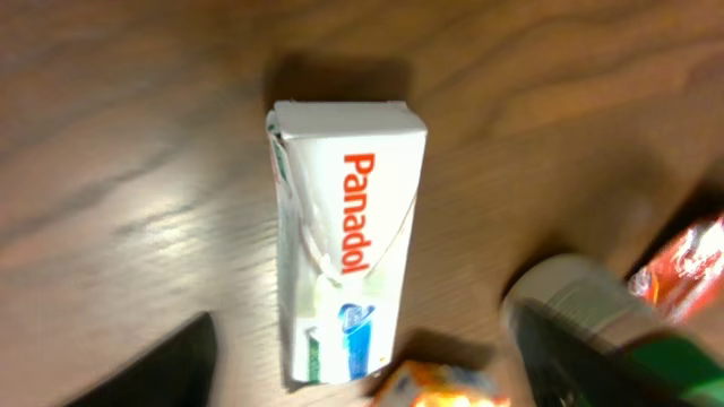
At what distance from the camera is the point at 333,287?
0.135 m

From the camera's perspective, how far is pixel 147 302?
0.156 meters

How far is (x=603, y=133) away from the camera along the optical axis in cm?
17.7

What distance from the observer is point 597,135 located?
0.177 metres

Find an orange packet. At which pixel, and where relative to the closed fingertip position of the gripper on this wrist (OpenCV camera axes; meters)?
(441, 388), offset (0.047, 0.069, 0.109)

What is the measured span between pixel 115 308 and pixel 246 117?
0.101 m

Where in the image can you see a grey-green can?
(583, 299)

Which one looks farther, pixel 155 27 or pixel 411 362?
pixel 411 362

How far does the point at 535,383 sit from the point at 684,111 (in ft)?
0.603

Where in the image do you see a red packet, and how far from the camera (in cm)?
[684,260], 21.3 cm

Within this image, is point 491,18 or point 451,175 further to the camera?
point 451,175

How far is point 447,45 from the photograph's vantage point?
13.8cm

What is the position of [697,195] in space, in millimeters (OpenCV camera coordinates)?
(202, -4, 216)

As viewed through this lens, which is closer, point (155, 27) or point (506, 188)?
point (155, 27)

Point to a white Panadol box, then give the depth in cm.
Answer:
(345, 239), 12.5 cm

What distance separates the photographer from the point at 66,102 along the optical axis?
0.112 metres

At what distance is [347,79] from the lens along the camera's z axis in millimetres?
134

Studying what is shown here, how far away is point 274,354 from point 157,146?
0.397ft

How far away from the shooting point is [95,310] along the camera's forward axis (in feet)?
0.497

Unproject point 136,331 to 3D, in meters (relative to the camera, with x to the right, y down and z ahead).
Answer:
(-0.099, 0.058, 0.162)

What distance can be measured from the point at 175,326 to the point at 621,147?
233 mm
